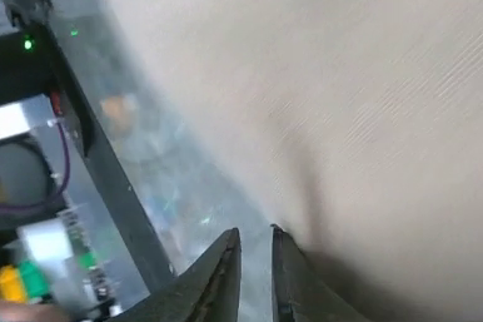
side offset from the gripper to the tan cloth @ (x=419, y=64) (mm) = 32 right
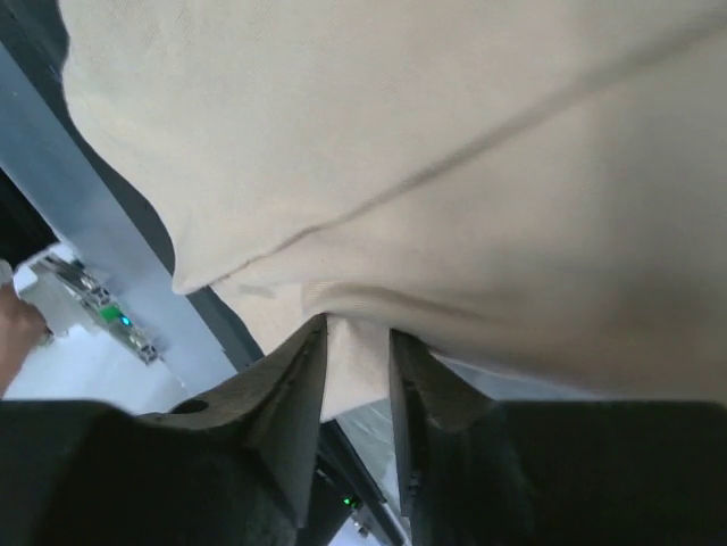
side offset from the gripper to the tan cloth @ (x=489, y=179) (mm) = 30 right
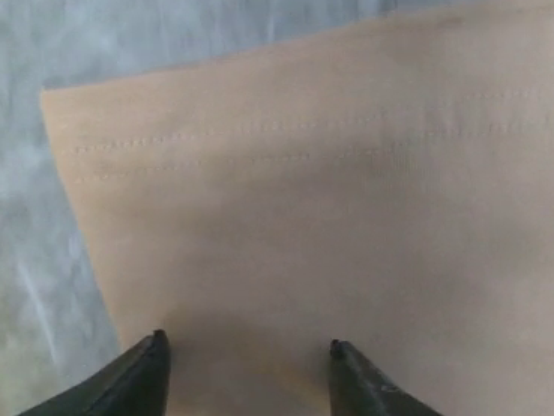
side offset from the gripper to the tan cloth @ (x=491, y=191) (mm) = 60 right
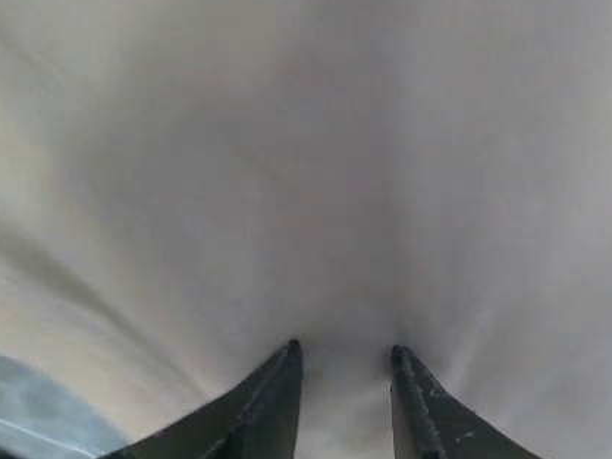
side offset from the gripper to the tan cloth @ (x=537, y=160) (mm) = 44 right
